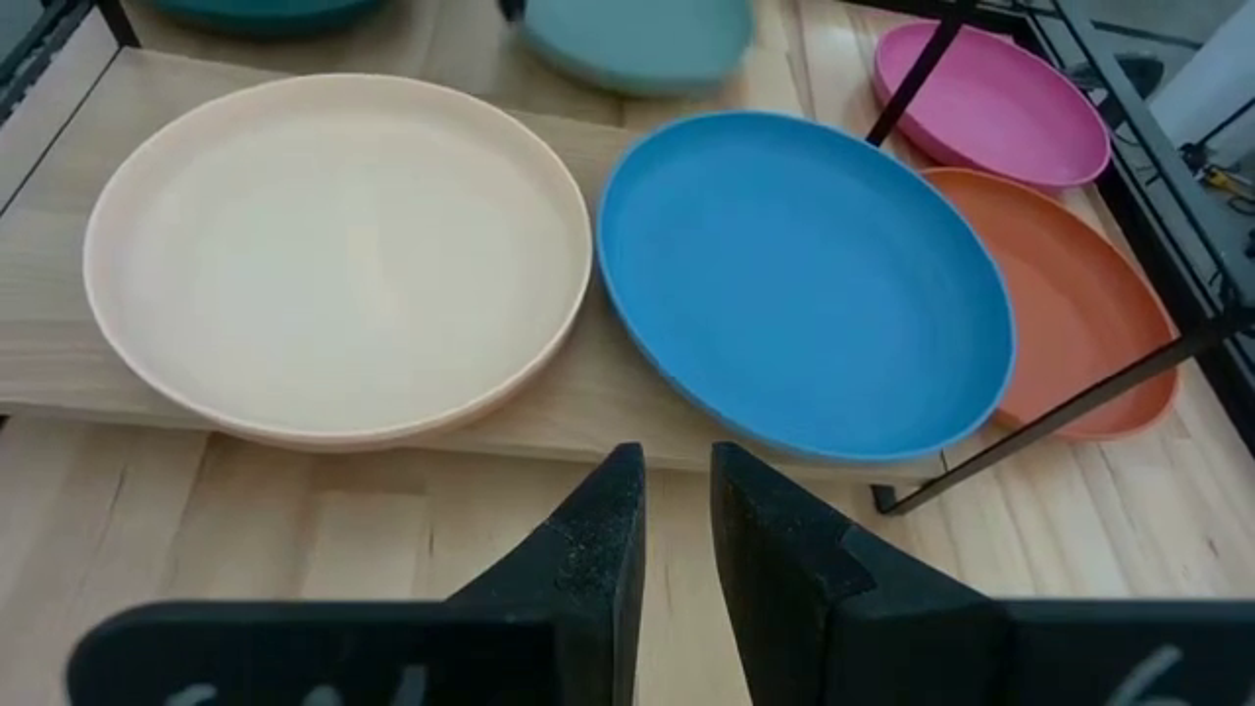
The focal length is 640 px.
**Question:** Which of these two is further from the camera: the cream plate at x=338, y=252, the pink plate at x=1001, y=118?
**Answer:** The pink plate.

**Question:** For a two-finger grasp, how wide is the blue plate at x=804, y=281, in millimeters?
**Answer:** 193 mm.

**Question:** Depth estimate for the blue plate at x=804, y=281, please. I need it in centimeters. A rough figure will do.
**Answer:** 31 cm.

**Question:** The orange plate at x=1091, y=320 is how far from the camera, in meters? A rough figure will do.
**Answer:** 0.40 m.

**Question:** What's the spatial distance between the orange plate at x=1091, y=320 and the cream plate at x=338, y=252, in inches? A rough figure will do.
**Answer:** 17 in.

